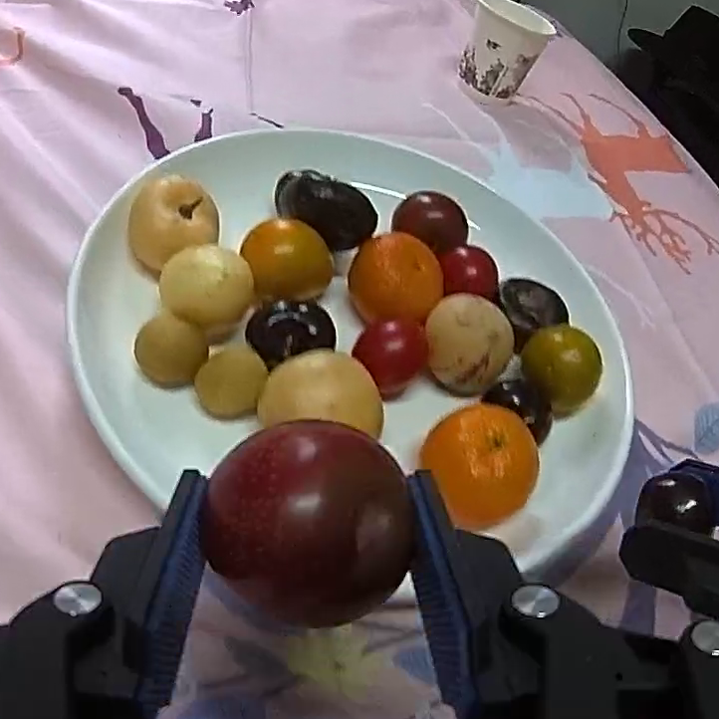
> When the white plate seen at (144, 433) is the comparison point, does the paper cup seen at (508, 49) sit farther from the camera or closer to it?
farther
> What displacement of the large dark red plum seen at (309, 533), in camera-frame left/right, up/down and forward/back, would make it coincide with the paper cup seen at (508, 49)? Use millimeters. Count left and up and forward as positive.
(-164, +257, +347)
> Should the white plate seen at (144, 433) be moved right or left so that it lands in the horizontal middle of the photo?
right
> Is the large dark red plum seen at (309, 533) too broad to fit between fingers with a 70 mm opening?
nope
